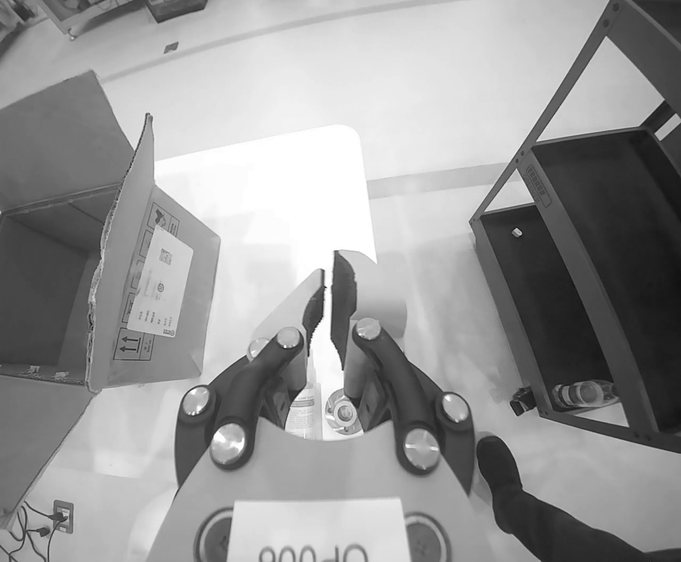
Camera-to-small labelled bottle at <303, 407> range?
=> About 31.6 centimetres.
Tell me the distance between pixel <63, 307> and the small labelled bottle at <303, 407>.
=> The distance is about 48.4 centimetres.
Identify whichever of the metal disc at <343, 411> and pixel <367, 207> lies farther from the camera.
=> That would be pixel <367, 207>.
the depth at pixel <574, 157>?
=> It's about 56.9 centimetres away.
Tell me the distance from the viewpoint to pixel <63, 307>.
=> The camera is 43.6 centimetres from pixel <63, 307>.
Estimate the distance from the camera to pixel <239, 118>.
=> It's roughly 141.5 centimetres from the lens.
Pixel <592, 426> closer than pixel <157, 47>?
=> yes
